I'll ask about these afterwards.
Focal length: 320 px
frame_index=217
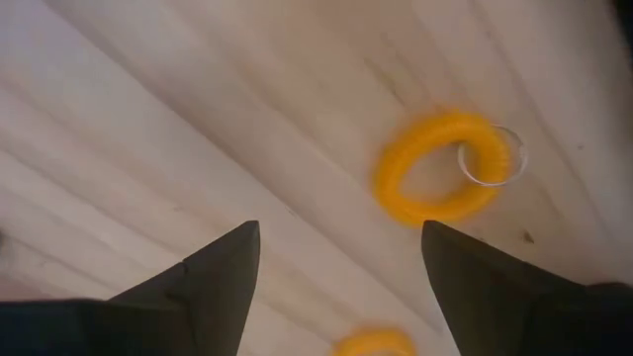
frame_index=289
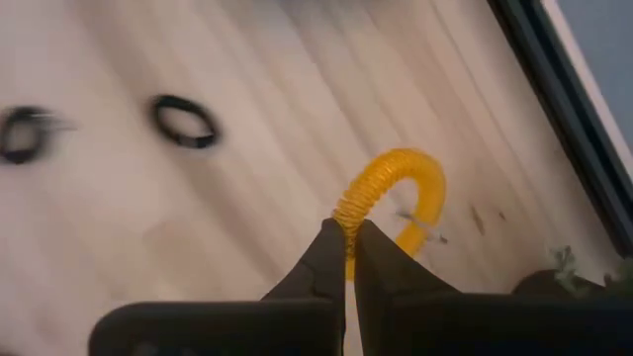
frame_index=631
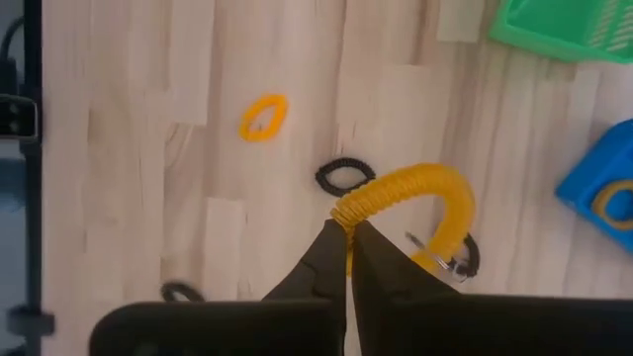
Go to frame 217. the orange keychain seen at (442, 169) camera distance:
133 mm.
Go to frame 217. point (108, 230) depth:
134 mm.
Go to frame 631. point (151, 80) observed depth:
349 mm.
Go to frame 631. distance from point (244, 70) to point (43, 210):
293 mm.
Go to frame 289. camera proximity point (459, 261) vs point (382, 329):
Point (382, 329).
